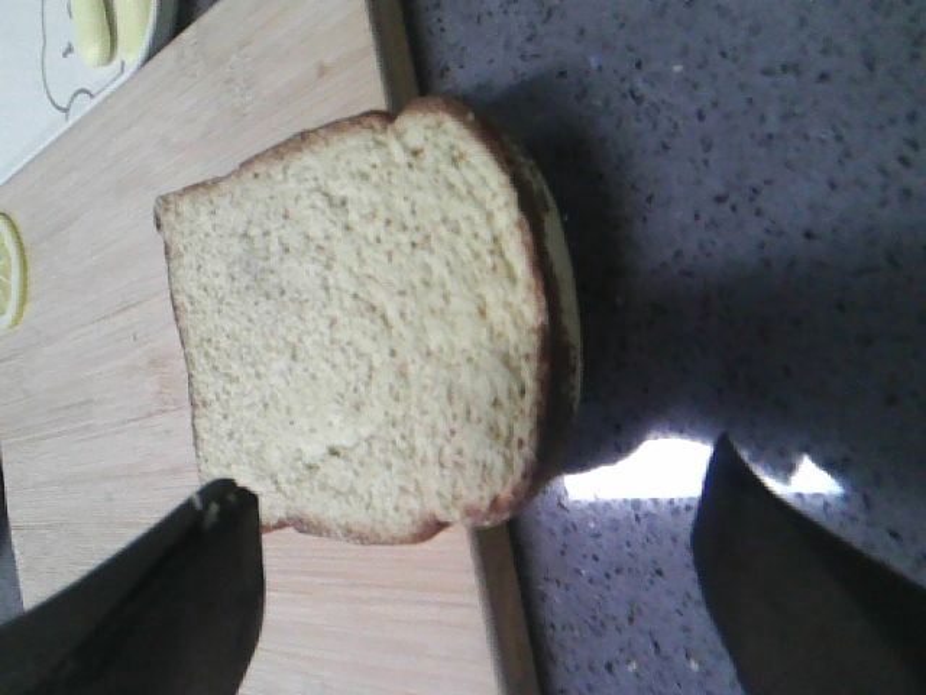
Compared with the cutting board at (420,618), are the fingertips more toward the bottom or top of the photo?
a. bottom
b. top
b
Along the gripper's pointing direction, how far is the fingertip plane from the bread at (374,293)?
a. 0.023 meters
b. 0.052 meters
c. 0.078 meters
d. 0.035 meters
c
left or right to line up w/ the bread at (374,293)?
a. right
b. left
b
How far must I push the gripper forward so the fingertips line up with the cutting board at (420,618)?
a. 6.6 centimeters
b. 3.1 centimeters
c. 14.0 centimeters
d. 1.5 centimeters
a
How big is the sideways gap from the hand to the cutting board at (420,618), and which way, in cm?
Left: 1.5 centimeters
